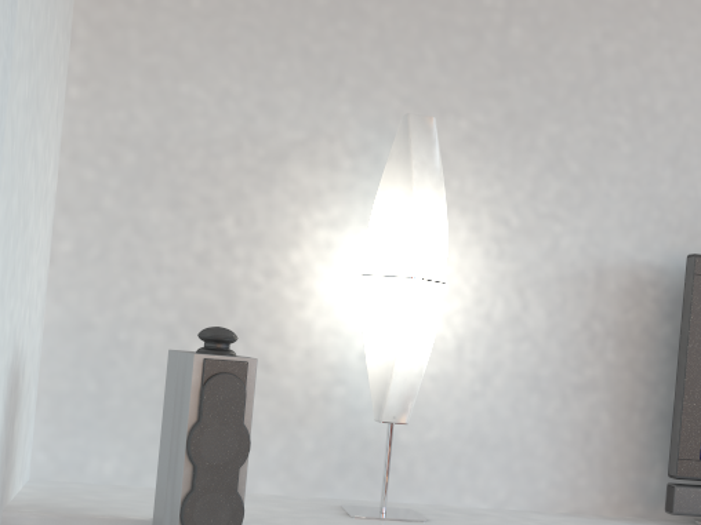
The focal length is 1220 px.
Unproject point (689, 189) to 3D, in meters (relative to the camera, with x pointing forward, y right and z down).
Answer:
(4.27, 1.19, -0.26)

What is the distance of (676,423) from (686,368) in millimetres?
190

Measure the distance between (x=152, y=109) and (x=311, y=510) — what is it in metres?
1.38

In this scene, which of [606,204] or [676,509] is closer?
[676,509]

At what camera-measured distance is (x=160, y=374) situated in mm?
3968

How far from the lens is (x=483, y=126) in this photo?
13.7 ft

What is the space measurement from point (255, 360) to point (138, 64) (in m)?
1.33

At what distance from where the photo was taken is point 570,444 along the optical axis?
13.7 ft

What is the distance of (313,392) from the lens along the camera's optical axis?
4038mm

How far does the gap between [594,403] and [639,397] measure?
0.17 meters

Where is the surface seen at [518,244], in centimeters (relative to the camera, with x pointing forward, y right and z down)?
(417, 57, -6)

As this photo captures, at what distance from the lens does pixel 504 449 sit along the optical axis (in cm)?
412

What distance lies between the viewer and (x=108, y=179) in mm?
3973

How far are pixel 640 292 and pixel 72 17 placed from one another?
82.6 inches

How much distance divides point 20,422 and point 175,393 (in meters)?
0.62

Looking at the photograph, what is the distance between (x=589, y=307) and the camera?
420 cm

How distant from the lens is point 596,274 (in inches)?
166

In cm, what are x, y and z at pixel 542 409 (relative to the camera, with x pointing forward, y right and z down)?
(415, 66, 51)

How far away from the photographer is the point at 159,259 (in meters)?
3.98

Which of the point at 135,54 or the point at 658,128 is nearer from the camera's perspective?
the point at 135,54
